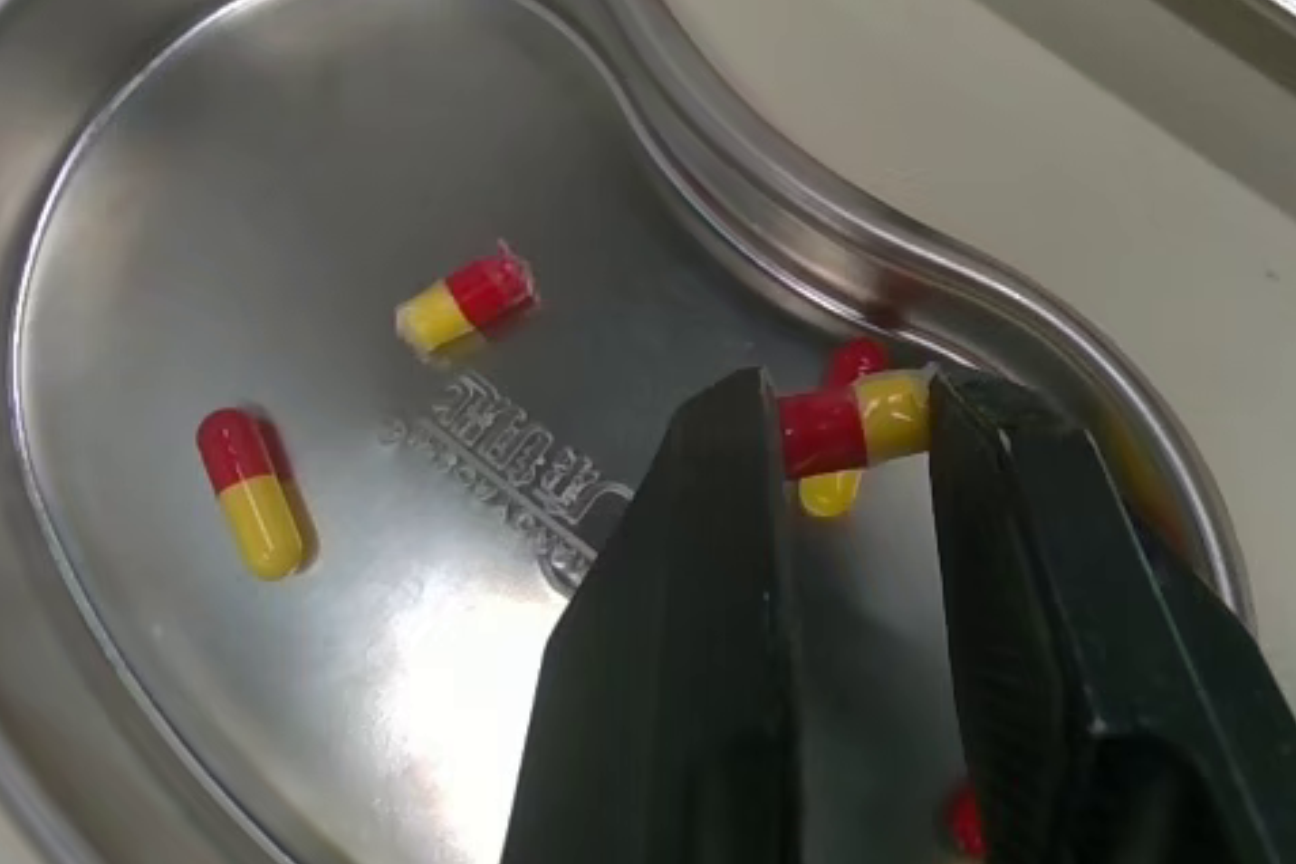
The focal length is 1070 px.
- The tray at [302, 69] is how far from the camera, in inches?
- 6.2 inches.
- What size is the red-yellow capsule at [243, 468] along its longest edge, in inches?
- 0.9 inches.
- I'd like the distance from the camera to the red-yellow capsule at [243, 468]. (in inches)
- 5.5 inches.
